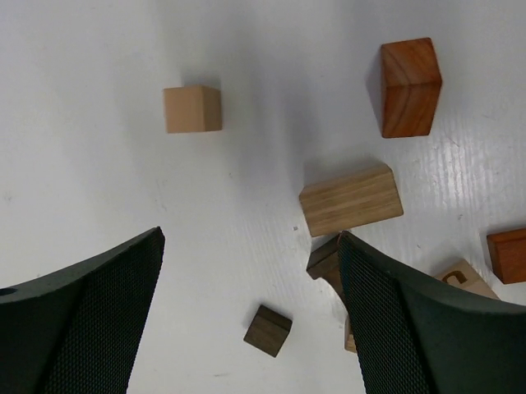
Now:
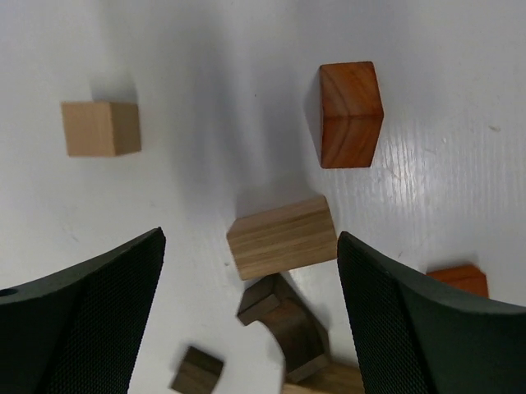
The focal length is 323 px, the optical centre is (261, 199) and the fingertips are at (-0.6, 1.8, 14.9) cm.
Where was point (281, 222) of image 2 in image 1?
[348, 183]
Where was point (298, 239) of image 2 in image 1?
[364, 198]
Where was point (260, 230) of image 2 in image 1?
[328, 190]
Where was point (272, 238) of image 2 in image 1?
[340, 198]
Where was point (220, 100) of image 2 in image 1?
[289, 82]
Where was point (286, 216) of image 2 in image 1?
[352, 177]
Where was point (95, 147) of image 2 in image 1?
[189, 124]
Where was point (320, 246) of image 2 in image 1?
[384, 204]
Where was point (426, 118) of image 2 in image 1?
[484, 87]
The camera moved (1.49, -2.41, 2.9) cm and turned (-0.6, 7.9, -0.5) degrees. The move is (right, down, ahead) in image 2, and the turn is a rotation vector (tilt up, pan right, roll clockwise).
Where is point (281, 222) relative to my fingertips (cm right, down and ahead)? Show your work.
Same point in image 1: (348, 183)
Lens distortion: small
With the camera's turn undone = (348, 183) rotated by (0.6, -7.9, 0.5) degrees = (302, 181)
Disparity in y = 181 − 222 = -41 px
Pixels from centre = 181 − 199 = -18 px
Depth = (focal length × move down − pixels from centre × move ahead) ÷ disparity = (323 × (-2.41) − (-18) × 2.9) ÷ (-41) = (-778.43 − (-52.2)) ÷ (-41) = -726.23 ÷ (-41) = 17.7 cm
Right of the camera = (x − centre x) × depth ÷ focal length = (281 − 261) × 17.7 ÷ 323 = 1.1 cm
Down from the camera = (y − centre y) × depth ÷ focal length = (222 − 199) × 17.7 ÷ 323 = 1.3 cm
Offset = (right, down, depth) − fingertips = (1.1, 1.3, 17.7) − (-0.6, 1.8, 14.9) = (1.7, -0.5, 2.8) cm
Is that point where the fingertips would close? no
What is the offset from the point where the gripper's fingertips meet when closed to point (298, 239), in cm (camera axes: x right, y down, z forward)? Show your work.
Same point in image 1: (364, 198)
Lens distortion: small
With the camera's turn undone = (364, 198) rotated by (0.6, -7.9, 0.5) degrees = (317, 195)
Disparity in y = 195 − 239 = -44 px
Pixels from centre = 195 − 199 = -4 px
Depth = (focal length × move down − pixels from centre × move ahead) ÷ disparity = (323 × (-2.41) − (-4) × 2.9) ÷ (-44) = (-778.43 − (-11.6)) ÷ (-44) = -766.83 ÷ (-44) = 17.4 cm
Right of the camera = (x − centre x) × depth ÷ focal length = (298 − 261) × 17.4 ÷ 323 = 2.0 cm
Down from the camera = (y − centre y) × depth ÷ focal length = (239 − 199) × 17.4 ÷ 323 = 2.2 cm
Offset = (right, down, depth) − fingertips = (2.0, 2.2, 17.4) − (-0.6, 1.8, 14.9) = (2.6, 0.4, 2.5) cm
Is that point where the fingertips would close? no
